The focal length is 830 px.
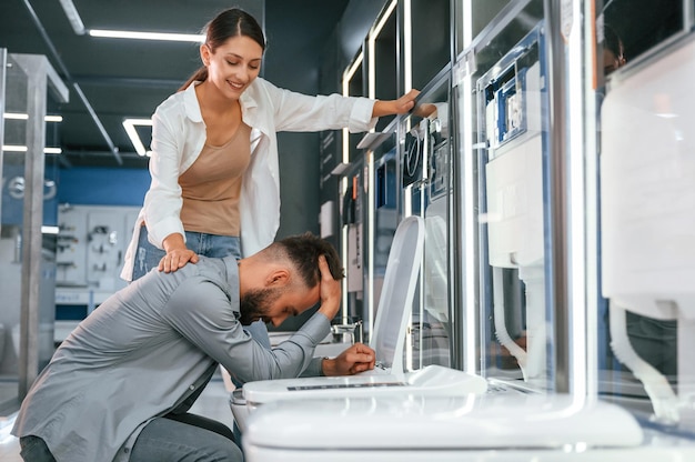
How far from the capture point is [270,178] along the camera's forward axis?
2.53m

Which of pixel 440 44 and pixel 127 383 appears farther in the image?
pixel 440 44

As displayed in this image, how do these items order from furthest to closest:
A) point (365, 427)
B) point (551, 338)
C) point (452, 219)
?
point (452, 219) > point (551, 338) > point (365, 427)

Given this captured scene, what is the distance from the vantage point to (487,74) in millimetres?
2221

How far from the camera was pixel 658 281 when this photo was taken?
56.0 inches

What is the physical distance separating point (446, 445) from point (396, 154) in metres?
2.42

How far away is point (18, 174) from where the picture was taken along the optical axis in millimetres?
4891

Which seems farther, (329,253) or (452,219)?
(452,219)

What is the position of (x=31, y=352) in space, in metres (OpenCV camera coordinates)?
(-1.97, 0.76, 5.16)

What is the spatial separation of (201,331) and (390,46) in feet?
8.56

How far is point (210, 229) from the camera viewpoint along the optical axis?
8.05ft

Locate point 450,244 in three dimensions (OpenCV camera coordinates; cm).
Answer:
(30, 4, 245)

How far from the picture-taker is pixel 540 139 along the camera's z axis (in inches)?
72.2

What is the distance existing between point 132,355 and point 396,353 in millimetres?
577

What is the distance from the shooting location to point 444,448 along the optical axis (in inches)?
37.2

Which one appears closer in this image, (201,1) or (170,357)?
(170,357)

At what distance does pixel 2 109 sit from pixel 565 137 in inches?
144

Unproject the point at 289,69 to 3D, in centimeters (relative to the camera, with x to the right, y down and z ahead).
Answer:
(-39, -108, 553)

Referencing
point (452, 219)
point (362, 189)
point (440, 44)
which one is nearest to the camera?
point (452, 219)

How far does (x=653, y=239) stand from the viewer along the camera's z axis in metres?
1.44

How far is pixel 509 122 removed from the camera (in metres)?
2.06

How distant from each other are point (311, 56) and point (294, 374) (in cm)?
410

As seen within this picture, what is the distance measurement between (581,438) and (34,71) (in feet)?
16.2
